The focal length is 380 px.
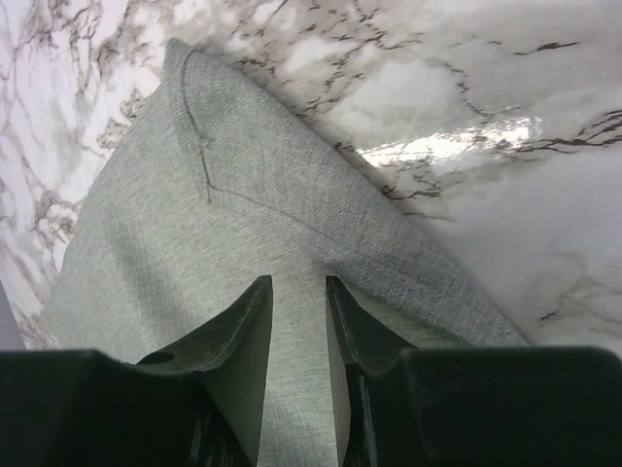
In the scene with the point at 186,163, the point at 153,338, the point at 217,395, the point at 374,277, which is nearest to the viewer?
the point at 217,395

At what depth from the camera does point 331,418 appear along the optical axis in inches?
7.19

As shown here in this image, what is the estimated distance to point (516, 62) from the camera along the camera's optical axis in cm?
10.0

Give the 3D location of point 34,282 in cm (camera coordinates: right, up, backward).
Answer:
(-31.3, -5.3, -42.3)

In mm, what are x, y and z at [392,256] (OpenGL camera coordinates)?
(28, -7, -135)

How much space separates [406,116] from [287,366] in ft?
0.435

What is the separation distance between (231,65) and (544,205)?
130 mm

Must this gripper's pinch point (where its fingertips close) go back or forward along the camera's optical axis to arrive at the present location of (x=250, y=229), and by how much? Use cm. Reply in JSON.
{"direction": "forward", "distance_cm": 3.0}

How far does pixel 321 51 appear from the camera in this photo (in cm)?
13.4

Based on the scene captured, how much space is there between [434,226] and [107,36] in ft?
0.680

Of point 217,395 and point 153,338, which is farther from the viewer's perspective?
point 153,338

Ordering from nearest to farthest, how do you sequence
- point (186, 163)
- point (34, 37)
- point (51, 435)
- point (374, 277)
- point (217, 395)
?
1. point (51, 435)
2. point (217, 395)
3. point (374, 277)
4. point (186, 163)
5. point (34, 37)

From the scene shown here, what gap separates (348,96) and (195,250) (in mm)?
125

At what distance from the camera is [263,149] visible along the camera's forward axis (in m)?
0.154

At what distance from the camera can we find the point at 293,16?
13.6 cm

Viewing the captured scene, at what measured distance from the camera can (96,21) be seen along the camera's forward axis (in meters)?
0.213

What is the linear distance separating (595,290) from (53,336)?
513 mm

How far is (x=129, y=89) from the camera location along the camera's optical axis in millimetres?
210

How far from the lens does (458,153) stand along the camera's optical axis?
0.116 m

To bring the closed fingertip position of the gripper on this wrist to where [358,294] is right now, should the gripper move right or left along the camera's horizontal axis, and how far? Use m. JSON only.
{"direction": "right", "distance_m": 0.023}

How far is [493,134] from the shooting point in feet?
0.356

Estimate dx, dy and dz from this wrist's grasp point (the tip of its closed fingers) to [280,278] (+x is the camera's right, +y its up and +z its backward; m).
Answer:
(-0.009, 0.000, -0.028)

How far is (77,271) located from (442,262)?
1.048 ft

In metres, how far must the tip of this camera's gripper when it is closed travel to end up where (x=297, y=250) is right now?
0.020

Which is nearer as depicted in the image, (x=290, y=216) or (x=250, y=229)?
(x=290, y=216)

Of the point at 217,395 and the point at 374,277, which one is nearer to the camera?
the point at 217,395

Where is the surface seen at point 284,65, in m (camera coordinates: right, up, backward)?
(-0.011, 0.065, -0.145)
